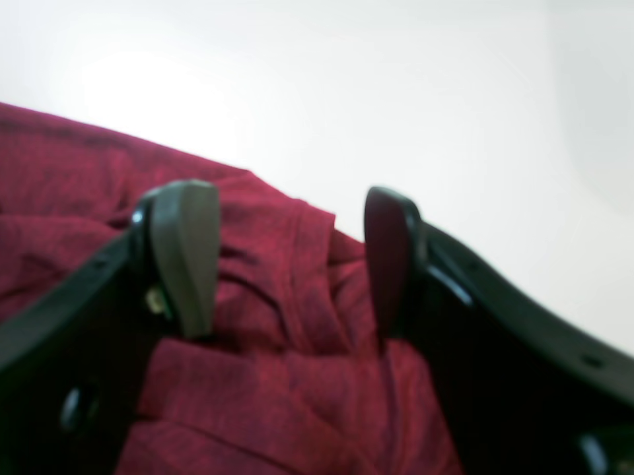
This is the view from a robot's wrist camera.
Can you tell how far the spot at pixel 106,90 is from the camera?
A. 14.7 cm B. 20.8 cm C. 29.4 cm D. 41.5 cm
B
Which sits further from the lens, the spot at pixel 382,253 or the spot at pixel 472,173?
A. the spot at pixel 472,173 B. the spot at pixel 382,253
A
Of the two, the spot at pixel 383,167 and the spot at pixel 193,272, which one is farther back?
A. the spot at pixel 193,272 B. the spot at pixel 383,167
B
